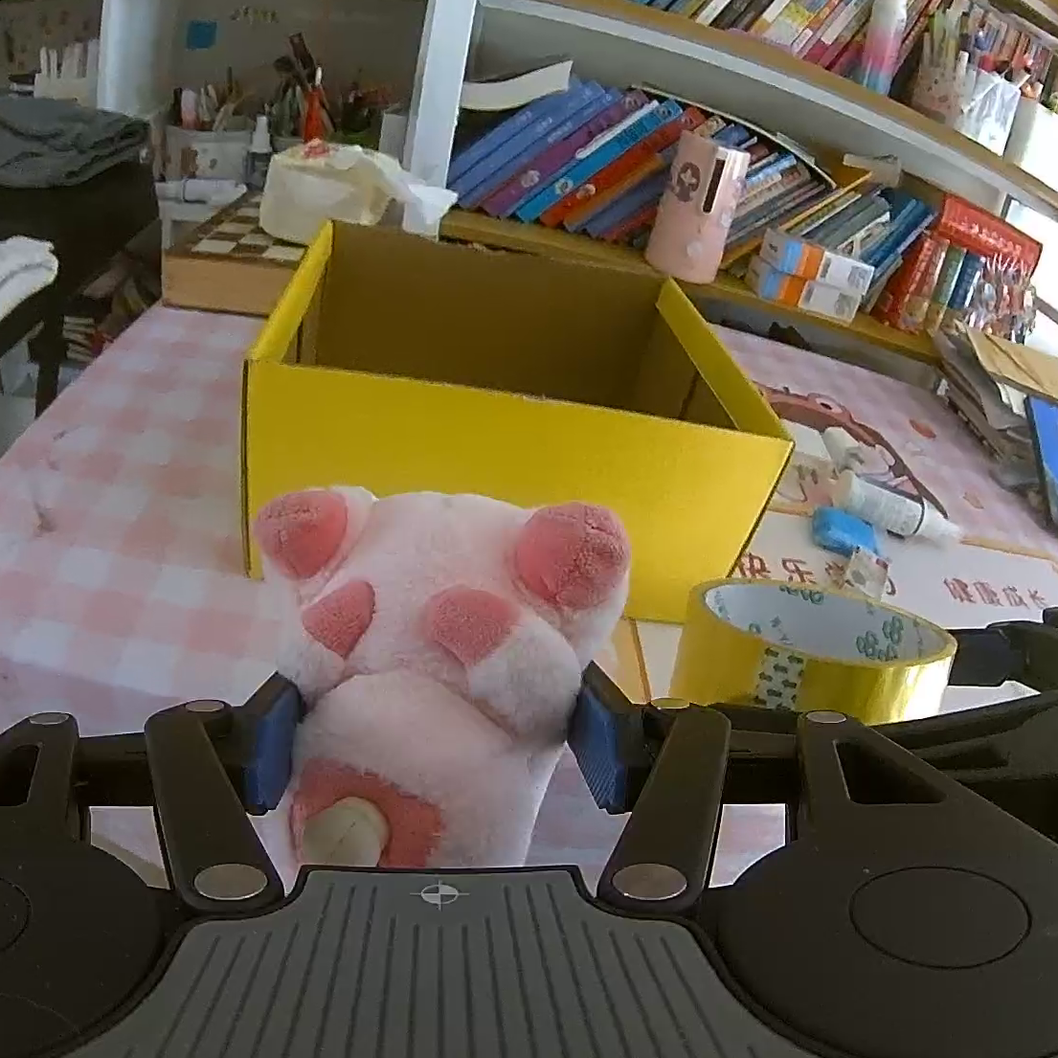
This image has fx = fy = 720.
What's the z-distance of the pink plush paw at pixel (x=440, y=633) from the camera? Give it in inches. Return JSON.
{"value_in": 4.8}

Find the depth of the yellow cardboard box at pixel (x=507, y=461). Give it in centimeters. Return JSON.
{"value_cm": 29.8}

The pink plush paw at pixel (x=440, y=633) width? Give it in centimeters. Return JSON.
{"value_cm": 1.5}

